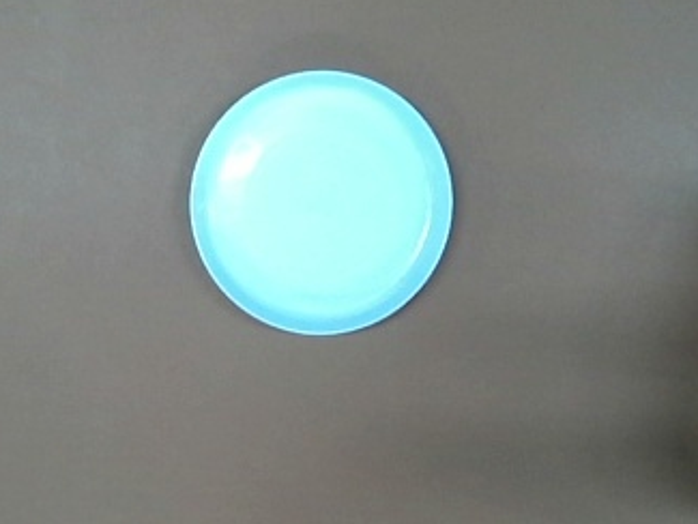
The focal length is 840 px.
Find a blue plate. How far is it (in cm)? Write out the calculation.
Position in the image: (323, 198)
Endpoints: (322, 71), (322, 333)
Apparent size = 333 - 71 = 262 px
Actual size ≈ 18.6 cm
Depth = focal length · actual size / apparent size = 840 · 18.6 / 262 = 59.6 cm
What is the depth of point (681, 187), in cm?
59.1
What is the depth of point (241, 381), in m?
0.63
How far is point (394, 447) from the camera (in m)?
0.63
